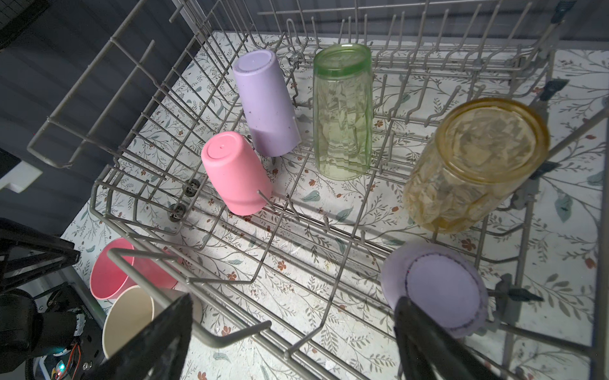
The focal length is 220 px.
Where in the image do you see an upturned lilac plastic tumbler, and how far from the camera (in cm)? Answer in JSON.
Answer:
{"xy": [436, 290], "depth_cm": 15.0}

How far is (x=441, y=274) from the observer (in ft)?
0.499

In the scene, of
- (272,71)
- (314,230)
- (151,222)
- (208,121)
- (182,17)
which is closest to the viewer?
(272,71)

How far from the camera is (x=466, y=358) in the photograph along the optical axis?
2.55 inches

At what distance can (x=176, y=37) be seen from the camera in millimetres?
661

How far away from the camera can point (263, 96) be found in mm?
275

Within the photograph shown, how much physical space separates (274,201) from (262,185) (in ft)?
0.246

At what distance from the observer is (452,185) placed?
16.1 cm

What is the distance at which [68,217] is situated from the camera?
563 millimetres

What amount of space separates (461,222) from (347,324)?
179 millimetres

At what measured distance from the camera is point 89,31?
1.608 feet

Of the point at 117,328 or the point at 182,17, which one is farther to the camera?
the point at 182,17

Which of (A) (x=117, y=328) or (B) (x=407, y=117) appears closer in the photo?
(A) (x=117, y=328)

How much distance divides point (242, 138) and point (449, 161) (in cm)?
22.0

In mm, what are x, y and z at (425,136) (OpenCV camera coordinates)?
(190, -79, 349)

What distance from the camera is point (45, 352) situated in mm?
346

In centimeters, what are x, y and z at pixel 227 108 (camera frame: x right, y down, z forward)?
(-18.7, -18.3, 50.9)

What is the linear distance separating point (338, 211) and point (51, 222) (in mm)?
747
